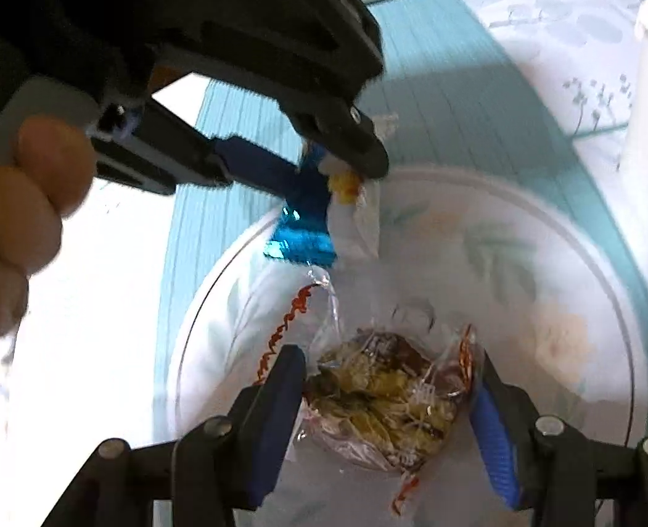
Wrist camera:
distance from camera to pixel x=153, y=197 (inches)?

~9.8 in

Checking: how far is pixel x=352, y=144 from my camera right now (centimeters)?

~13.4 cm

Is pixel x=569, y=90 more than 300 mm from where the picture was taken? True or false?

False

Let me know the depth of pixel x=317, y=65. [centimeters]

~9.5 cm

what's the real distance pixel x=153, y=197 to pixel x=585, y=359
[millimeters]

~272 mm

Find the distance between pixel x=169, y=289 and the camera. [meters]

~0.202 m

